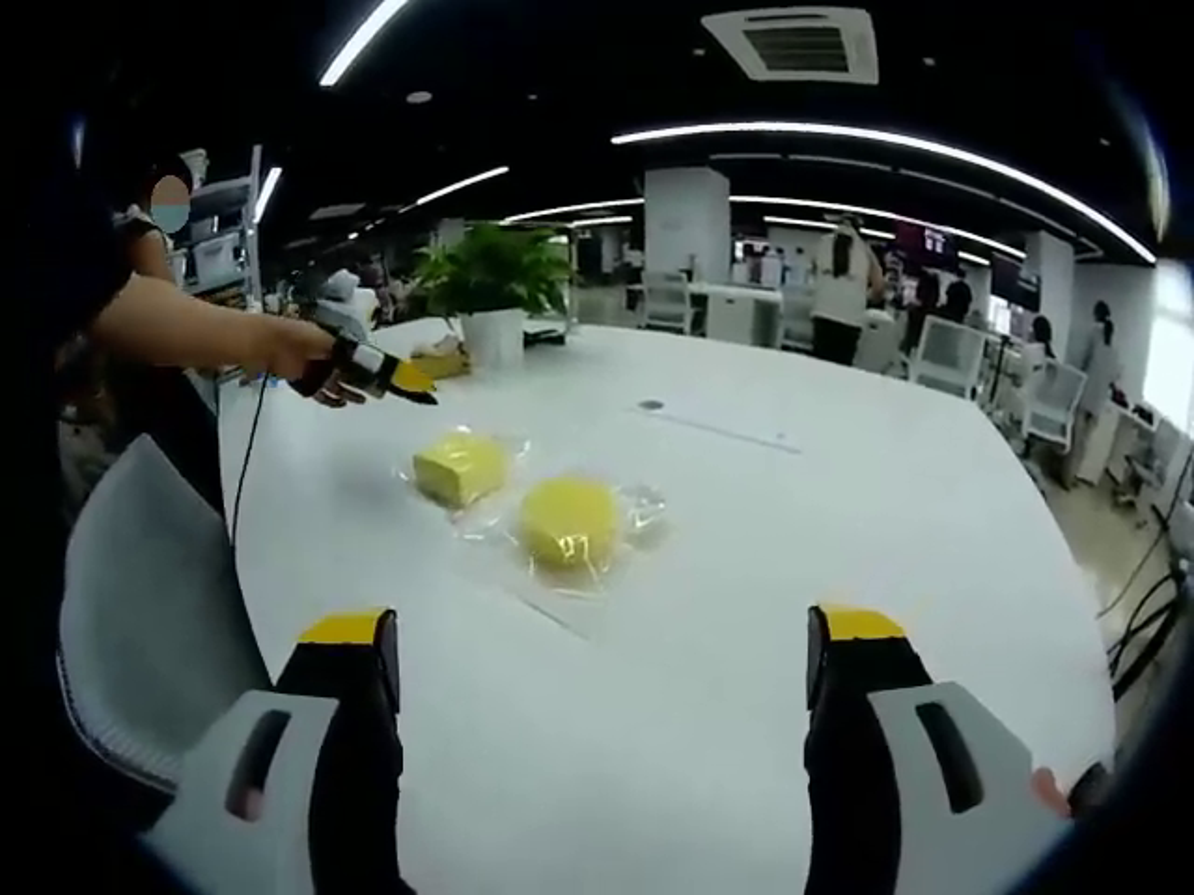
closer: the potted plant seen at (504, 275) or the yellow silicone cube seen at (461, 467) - the yellow silicone cube
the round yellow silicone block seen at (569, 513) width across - 7.6 cm
